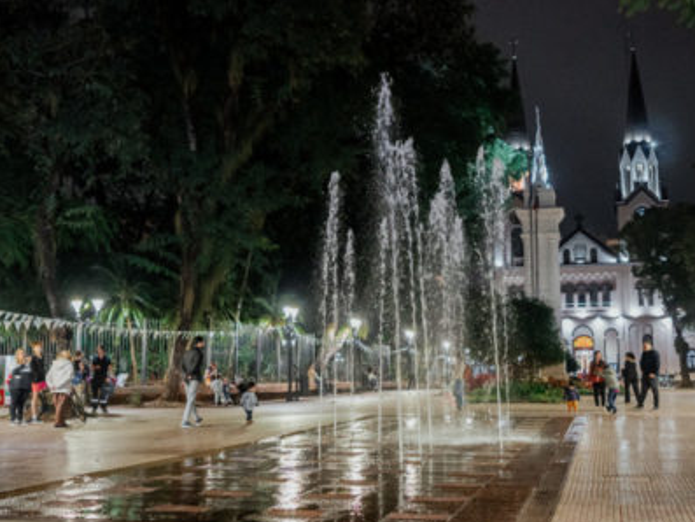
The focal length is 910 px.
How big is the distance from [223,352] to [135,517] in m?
27.3

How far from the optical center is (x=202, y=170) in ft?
94.6

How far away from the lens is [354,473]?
10.7 metres

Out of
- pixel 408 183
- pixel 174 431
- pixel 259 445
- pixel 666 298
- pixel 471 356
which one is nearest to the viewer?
pixel 259 445

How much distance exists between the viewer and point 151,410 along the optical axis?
26.3 meters

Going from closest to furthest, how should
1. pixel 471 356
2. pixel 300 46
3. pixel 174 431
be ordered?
1. pixel 174 431
2. pixel 300 46
3. pixel 471 356

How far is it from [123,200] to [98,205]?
13.3 feet

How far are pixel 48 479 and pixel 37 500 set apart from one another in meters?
1.44

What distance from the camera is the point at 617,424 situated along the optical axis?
19.1 metres

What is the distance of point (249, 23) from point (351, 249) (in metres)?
13.7

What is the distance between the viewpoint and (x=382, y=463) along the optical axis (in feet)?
38.7

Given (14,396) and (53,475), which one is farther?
(14,396)

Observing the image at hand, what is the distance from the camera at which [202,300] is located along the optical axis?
31.1m

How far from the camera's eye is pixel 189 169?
28.9 meters

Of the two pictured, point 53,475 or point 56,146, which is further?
point 56,146

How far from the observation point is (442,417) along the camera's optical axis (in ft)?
74.7

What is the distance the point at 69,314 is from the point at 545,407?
61.9 feet

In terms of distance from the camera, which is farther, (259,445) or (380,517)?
(259,445)

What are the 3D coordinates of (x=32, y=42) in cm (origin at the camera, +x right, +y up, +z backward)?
(-907, 629, -2648)

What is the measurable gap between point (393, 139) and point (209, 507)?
85.4 feet

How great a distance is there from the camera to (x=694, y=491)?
350 inches

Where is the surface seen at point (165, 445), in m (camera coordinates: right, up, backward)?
(-2.86, -2.91, -14.45)

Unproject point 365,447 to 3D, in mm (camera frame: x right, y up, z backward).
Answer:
(274, -2867, -14012)
